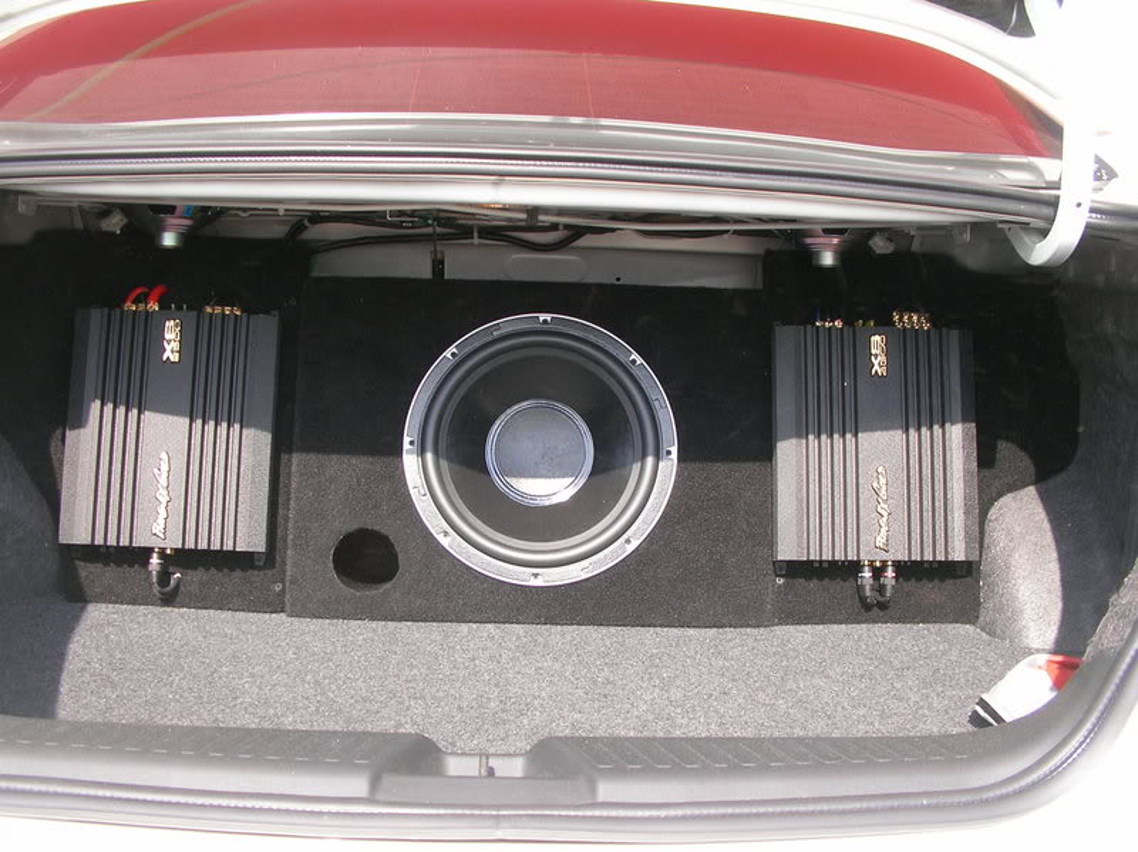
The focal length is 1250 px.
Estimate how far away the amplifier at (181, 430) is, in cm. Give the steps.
Edges: (168, 310), (168, 551)
Real size ≈ 27.3 cm
Size in pixels = 551 − 310 = 241 px
Depth = focal length × real size / size in pixels = 1250 × 27.3 / 241 = 141.6 cm
